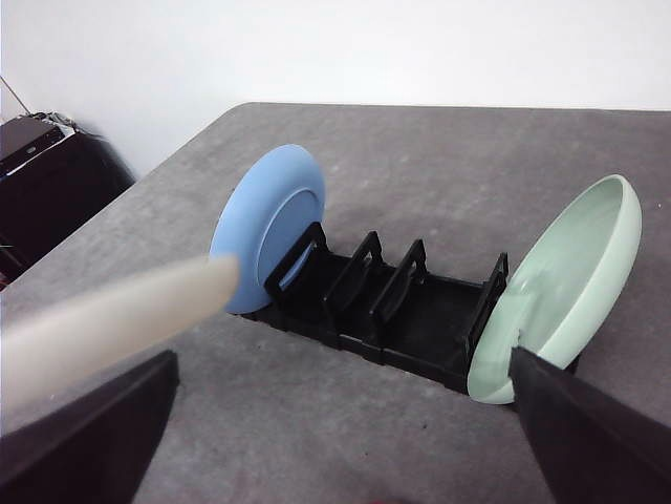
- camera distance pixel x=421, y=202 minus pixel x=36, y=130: -926 millimetres
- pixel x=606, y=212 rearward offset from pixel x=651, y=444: 287 millimetres
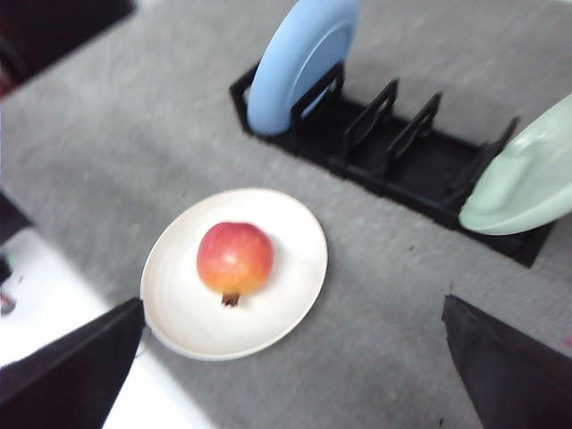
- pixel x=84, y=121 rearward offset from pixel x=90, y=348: 583 millimetres
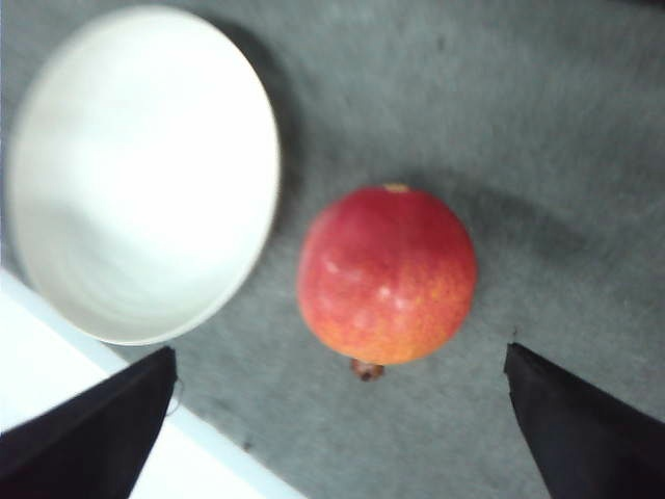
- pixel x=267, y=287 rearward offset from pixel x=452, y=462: 37 millimetres
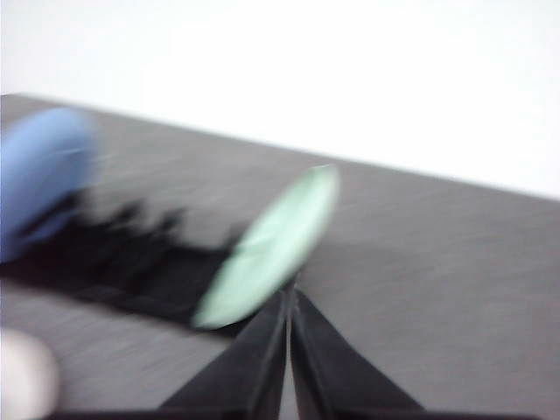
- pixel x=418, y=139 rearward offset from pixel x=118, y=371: 354 millimetres
